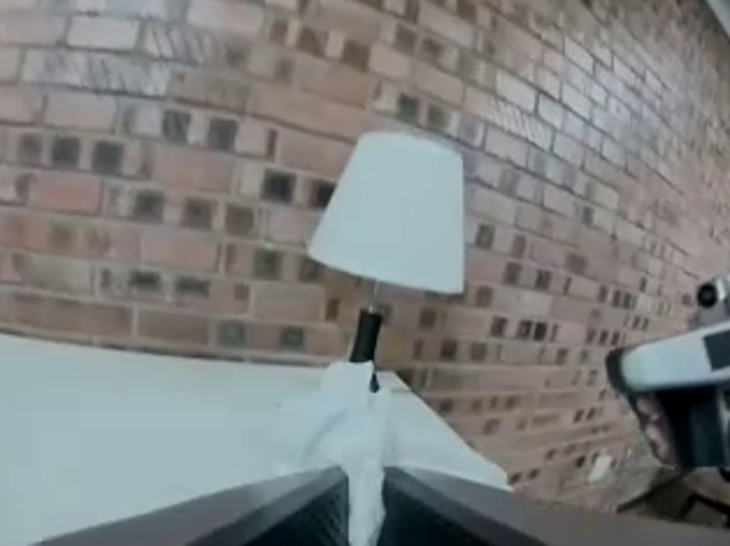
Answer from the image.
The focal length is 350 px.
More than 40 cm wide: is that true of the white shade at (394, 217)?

no

